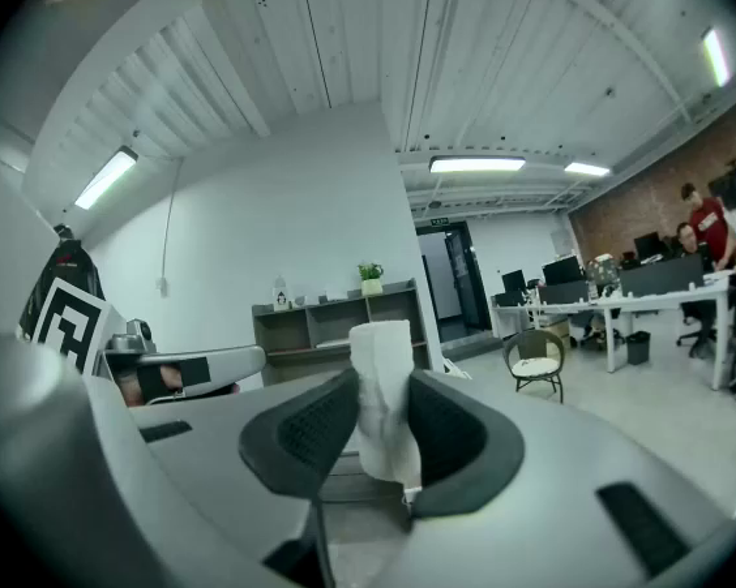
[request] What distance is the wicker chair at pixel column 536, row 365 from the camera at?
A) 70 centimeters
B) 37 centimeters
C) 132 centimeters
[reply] C
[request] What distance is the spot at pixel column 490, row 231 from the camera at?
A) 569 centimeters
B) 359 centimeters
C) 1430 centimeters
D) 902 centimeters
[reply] B
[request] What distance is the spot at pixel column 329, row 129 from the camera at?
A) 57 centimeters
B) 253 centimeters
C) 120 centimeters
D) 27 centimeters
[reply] C
